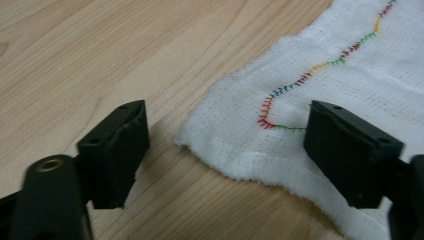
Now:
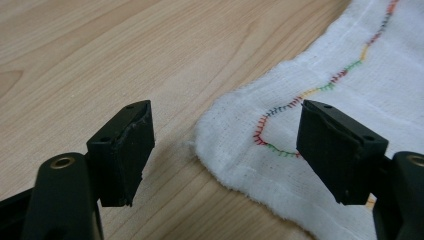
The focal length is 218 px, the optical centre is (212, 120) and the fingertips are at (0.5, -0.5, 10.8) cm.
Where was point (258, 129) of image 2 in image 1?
[262, 113]
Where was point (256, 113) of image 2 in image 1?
[259, 96]
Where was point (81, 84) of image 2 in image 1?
[69, 56]
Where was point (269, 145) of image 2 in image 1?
[278, 126]
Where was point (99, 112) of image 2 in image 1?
[88, 84]
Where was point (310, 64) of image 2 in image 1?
[316, 40]
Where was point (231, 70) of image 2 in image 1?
[230, 37]
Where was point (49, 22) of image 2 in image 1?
out of view
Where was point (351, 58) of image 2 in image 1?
[363, 31]
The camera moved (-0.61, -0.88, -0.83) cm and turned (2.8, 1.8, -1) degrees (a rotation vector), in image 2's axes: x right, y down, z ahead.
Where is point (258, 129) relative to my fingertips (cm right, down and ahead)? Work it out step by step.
Same point in image 1: (262, 113)
Lens distortion: small
Without the rotation = (262, 113) rotated by (-2.8, -1.8, 1) degrees = (255, 124)
Parallax in y = 124 - 129 = -5 px, too small to triangulate
Depth by eye ≈ 12.0 cm
Right of the camera = (x - centre x) · depth / focal length = (258 - 212) · 12.0 / 218 = 2.5 cm
Down from the camera = (y - centre y) · depth / focal length = (129 - 120) · 12.0 / 218 = 0.5 cm
Offset = (right, down, depth) - fingertips = (2.5, 0.5, 12.0) - (0.5, -0.5, 10.8) = (2.0, 1.0, 1.2) cm
Is that point where the fingertips would close? maybe
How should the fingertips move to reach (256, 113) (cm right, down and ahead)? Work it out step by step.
Same point in image 1: (259, 96)
Lens distortion: small
Without the rotation = (259, 96) rotated by (-2.8, -1.8, 1) degrees = (252, 108)
Parallax in y = 108 - 113 = -5 px, too small to triangulate
Depth by eye ≈ 12.3 cm
Right of the camera = (x - centre x) · depth / focal length = (256 - 212) · 12.3 / 218 = 2.5 cm
Down from the camera = (y - centre y) · depth / focal length = (113 - 120) · 12.3 / 218 = -0.4 cm
Offset = (right, down, depth) - fingertips = (2.5, -0.4, 12.3) - (0.5, -0.5, 10.8) = (2.0, 0.1, 1.5) cm
Is that point where the fingertips would close? maybe
